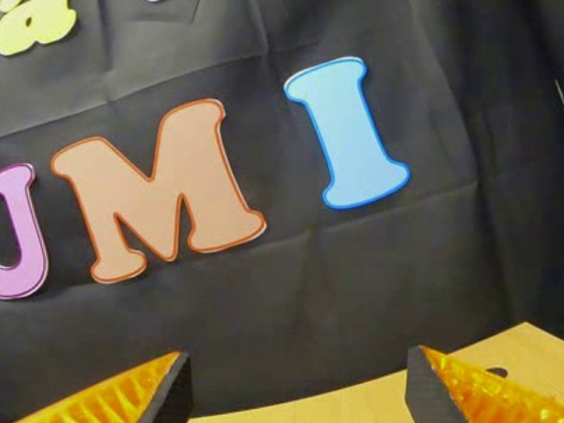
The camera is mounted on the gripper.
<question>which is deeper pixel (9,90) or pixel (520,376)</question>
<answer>Pixel (9,90), by depth.</answer>
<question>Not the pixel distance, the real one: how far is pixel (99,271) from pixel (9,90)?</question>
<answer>~46.2cm</answer>
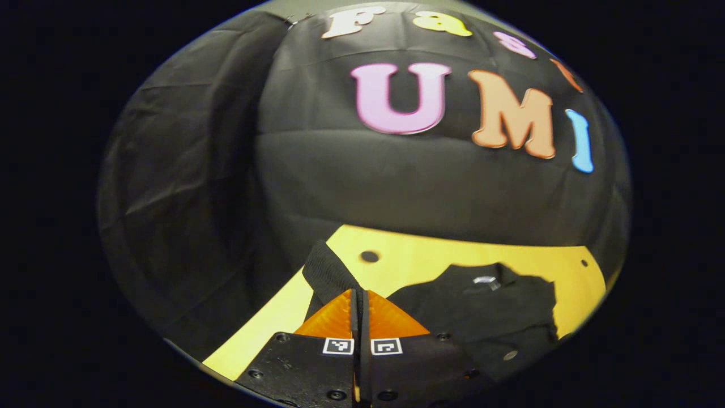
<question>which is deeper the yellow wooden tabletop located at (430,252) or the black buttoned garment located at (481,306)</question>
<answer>The yellow wooden tabletop, by depth.</answer>
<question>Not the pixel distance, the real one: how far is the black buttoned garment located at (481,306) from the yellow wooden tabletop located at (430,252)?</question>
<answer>~21.9cm</answer>
